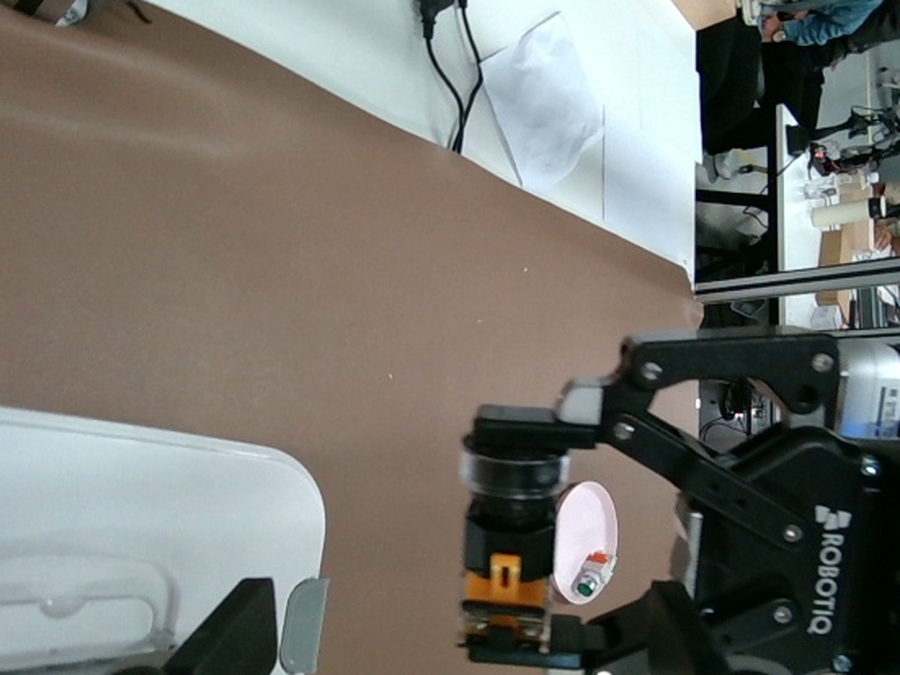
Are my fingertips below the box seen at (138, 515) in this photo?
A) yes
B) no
A
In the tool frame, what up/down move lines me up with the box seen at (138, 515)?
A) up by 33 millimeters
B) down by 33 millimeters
B
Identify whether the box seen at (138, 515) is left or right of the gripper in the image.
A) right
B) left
B
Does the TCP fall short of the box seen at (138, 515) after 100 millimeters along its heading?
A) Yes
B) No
A
